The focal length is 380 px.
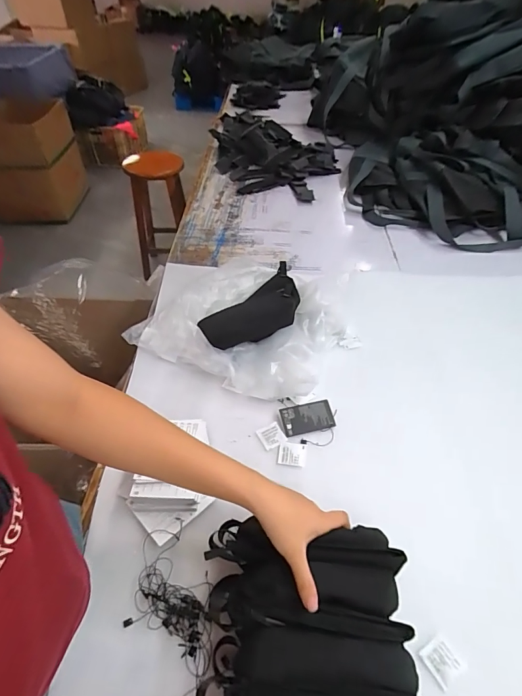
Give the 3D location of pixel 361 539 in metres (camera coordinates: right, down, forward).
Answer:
(0.120, 0.226, 0.453)

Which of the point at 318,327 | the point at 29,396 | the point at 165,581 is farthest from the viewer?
the point at 318,327

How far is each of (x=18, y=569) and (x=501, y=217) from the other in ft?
4.442

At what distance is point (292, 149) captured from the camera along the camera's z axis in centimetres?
144.7

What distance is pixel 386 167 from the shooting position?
1322 millimetres

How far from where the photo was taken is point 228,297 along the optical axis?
784 mm

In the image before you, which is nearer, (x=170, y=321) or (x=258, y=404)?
(x=258, y=404)

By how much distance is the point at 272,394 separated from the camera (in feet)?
2.166

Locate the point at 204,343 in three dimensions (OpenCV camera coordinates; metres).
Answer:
(-0.104, -0.009, 0.702)

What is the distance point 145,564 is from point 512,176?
1.449 m

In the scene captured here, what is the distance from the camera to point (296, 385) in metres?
0.632

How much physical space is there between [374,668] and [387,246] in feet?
3.408

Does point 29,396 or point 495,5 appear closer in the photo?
point 29,396

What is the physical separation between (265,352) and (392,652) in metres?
0.449

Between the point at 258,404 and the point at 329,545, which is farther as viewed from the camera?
the point at 258,404

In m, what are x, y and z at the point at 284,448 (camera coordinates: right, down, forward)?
(0.038, 0.162, 0.617)

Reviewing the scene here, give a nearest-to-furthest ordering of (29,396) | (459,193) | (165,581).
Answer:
(29,396) < (165,581) < (459,193)

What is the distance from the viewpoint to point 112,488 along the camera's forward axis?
57.1 cm

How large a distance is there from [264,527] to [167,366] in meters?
0.409

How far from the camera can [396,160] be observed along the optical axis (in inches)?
52.23

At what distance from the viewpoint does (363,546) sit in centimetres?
44.3

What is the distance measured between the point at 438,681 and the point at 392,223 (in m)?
1.085

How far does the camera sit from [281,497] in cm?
41.3
